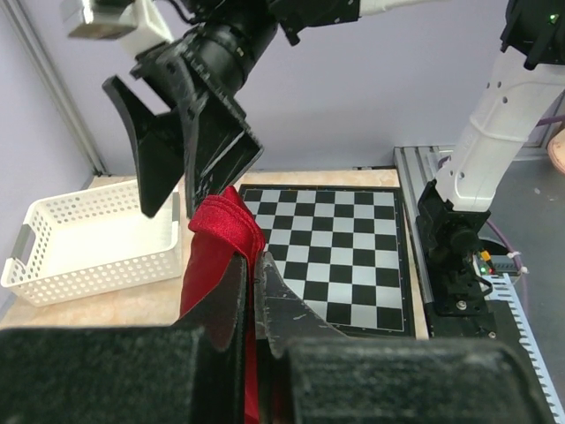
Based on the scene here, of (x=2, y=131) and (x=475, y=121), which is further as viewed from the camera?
(x=2, y=131)

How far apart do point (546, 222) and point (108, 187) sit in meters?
0.797

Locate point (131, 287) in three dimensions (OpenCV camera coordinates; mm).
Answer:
(-269, 134, 656)

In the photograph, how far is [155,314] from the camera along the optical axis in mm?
615

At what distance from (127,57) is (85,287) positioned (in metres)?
0.469

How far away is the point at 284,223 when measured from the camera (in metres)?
0.708

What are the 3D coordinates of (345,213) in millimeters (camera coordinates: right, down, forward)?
(114, 2, 713)

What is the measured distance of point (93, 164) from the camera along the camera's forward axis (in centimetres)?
94.3

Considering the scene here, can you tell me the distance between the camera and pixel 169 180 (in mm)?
339

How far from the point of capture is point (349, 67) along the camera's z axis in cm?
75.1

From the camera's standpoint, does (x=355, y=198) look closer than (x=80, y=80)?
Yes

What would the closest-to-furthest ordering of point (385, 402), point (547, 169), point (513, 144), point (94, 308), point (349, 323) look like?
point (385, 402), point (513, 144), point (349, 323), point (94, 308), point (547, 169)

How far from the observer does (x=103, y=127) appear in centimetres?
88.6

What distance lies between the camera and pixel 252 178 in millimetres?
844

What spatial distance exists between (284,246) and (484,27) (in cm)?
51.5

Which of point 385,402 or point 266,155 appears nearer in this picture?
point 385,402

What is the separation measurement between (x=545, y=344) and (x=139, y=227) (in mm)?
694

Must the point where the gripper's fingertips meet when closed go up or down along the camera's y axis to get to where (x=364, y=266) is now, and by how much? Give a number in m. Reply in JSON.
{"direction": "down", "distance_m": 0.068}

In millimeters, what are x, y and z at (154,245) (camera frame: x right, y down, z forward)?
(-249, 64, 721)

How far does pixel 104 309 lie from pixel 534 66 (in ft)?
2.208

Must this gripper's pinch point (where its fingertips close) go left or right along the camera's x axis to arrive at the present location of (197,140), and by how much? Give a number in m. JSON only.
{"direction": "left", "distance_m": 0.049}

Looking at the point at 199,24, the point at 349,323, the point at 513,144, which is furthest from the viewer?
the point at 349,323

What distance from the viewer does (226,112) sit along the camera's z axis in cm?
27.9

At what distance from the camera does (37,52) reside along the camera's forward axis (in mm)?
742

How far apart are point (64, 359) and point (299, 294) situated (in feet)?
1.898

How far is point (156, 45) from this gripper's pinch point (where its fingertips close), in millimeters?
208

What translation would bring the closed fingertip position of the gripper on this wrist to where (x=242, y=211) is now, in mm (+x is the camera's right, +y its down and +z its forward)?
(-5, -19, 3)
